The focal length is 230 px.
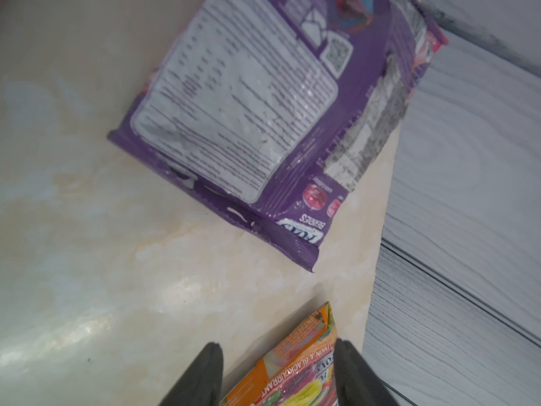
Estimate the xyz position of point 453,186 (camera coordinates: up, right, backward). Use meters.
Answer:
(0.015, 0.181, -0.217)

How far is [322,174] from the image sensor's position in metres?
0.119

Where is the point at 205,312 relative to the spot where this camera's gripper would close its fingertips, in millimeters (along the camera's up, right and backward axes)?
(-11, -46, -54)

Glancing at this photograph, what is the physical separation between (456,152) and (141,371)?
29.6 centimetres

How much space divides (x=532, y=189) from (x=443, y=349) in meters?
0.196

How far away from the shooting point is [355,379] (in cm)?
6.7

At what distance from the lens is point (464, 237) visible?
0.221m

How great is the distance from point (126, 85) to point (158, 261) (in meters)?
0.077

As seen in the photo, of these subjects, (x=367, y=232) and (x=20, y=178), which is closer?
(x=20, y=178)

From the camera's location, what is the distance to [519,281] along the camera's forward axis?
0.195 metres

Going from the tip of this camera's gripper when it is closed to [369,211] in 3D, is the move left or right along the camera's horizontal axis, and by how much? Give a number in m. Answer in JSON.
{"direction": "right", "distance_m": 0.089}

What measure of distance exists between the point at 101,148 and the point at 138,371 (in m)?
0.119

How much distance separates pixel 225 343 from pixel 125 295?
0.079 m

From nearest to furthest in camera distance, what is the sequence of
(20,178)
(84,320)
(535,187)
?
(20,178) < (84,320) < (535,187)

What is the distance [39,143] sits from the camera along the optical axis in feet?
0.291

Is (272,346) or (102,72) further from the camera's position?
(272,346)

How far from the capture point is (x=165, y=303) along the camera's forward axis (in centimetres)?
13.0

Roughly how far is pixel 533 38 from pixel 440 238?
0.535 ft

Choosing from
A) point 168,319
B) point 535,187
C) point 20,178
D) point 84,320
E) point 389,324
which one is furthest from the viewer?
point 389,324

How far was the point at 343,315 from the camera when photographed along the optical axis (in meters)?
0.236

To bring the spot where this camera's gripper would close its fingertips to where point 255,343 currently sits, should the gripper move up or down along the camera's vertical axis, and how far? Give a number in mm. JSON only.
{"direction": "down", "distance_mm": 50}

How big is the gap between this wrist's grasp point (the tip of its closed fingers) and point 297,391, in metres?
0.129

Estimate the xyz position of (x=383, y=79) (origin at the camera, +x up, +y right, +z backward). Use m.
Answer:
(0.056, 0.055, -0.112)

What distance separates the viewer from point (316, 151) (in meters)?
0.111

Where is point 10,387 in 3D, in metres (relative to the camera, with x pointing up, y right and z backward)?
(-0.078, -0.117, -0.103)

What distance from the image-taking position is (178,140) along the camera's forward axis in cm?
9.3

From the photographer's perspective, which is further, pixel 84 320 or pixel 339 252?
pixel 339 252
